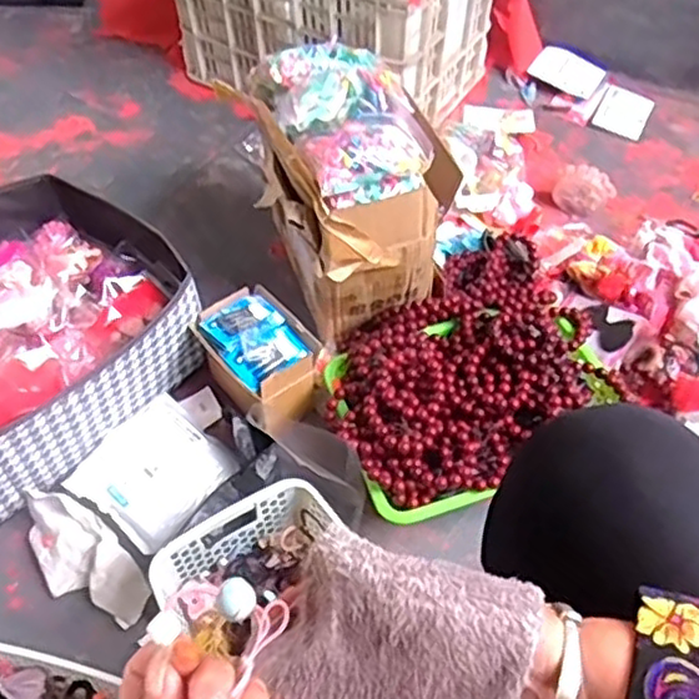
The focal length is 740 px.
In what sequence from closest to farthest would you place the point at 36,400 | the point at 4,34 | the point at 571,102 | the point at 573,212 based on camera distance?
the point at 36,400 → the point at 573,212 → the point at 571,102 → the point at 4,34

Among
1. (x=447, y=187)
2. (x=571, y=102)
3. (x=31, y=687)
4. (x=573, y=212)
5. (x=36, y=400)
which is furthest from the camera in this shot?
(x=571, y=102)

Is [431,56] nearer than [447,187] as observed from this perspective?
No

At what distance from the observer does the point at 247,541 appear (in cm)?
82.4

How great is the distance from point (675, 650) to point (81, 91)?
4.807ft

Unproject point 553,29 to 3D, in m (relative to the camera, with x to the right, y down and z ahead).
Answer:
(0.406, -0.637, 1.474)

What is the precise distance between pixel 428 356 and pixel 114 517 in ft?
1.374

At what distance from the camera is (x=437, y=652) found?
0.324 meters

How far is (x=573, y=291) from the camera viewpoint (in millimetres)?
1057

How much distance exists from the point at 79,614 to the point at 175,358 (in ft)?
1.040

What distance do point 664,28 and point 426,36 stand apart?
1.641 feet

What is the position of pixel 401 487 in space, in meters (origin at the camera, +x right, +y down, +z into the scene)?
(0.057, 0.153, 0.819)

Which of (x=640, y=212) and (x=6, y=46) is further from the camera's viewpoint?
(x=6, y=46)

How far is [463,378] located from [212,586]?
0.370 meters

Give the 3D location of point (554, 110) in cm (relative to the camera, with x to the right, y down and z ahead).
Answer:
(39.4, -45.9, 142.2)

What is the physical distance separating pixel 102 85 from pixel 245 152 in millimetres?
384

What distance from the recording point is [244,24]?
130.3 cm

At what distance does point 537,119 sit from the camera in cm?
140.2

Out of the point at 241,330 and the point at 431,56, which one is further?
the point at 431,56

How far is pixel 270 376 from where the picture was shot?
2.868 ft

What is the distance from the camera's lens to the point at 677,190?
128.9 centimetres

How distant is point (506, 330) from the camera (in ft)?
3.006

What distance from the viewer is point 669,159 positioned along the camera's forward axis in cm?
133.3
